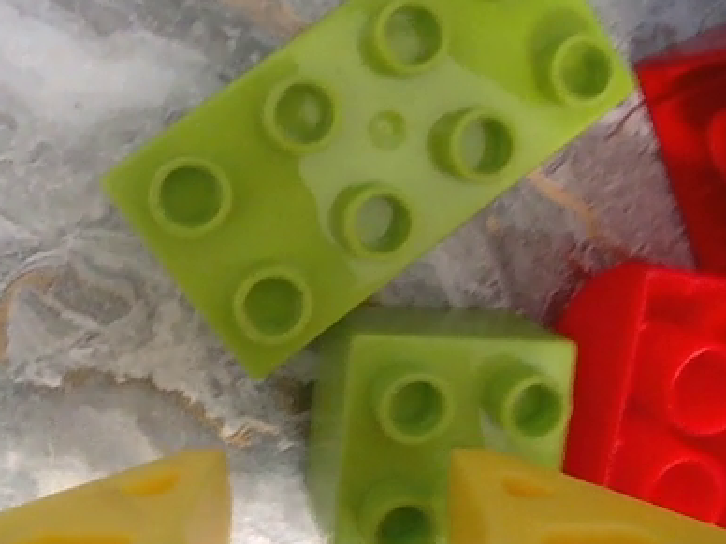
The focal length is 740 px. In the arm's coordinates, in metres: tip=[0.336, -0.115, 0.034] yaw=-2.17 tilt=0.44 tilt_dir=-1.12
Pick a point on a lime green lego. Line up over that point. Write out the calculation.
Lime green lego: at (298, 189)
Spot straight below the gripper: (332, 484)
Gap right in the image ≈ -0.004 m
Gap up in the image ≈ 0.038 m
Image right, in the arm's axes = (cos(yaw), sin(yaw)) = (cos(-2.17), sin(-2.17)) = (-0.564, -0.826)
Image up, in the arm's axes = (-sin(yaw), cos(yaw)) = (0.826, -0.564)
Move = gap right × image right + gap up × image up = -0.004 × (-0.564, -0.826) + 0.038 × (0.826, -0.564) = (0.034, -0.018) m
Target = tip + move = (0.336, -0.115) + (0.034, -0.018) = (0.370, -0.133) m
Length of the move = √(0.034² + (-0.018)²) = 0.038 m
Lined up before the move (within 0.02 m)? 0.038 ≥ 0.02, so no
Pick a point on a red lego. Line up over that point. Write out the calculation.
Red lego: at (700, 367)
Spot straight below the gripper: (332, 484)
Gap right in the image ≈ 0.052 m
Gap up in the image ≈ 0.013 m
Image right, in the arm's axes = (cos(yaw), sin(yaw)) = (cos(-2.17), sin(-2.17)) = (-0.564, -0.826)
Image up, in the arm's axes = (-sin(yaw), cos(yaw)) = (0.826, -0.564)
Move = gap right × image right + gap up × image up = 0.052 × (-0.564, -0.826) + 0.013 × (0.826, -0.564) = (-0.019, -0.050) m
Target = tip + move = (0.336, -0.115) + (-0.019, -0.050) = (0.317, -0.165) m
Length of the move = √((-0.019)² + (-0.050)²) = 0.053 m
Lined up before the move (within 0.02 m)? 0.053 ≥ 0.02, so no
